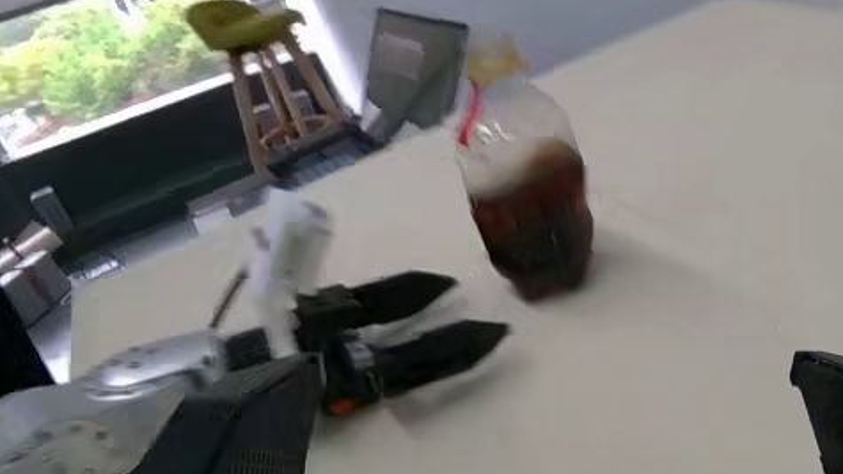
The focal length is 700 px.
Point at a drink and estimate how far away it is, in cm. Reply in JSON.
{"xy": [535, 222], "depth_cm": 38.8}
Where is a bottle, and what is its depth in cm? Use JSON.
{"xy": [519, 155], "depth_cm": 37.6}
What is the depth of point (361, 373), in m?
0.345
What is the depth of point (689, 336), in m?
0.350
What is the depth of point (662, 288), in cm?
38.7
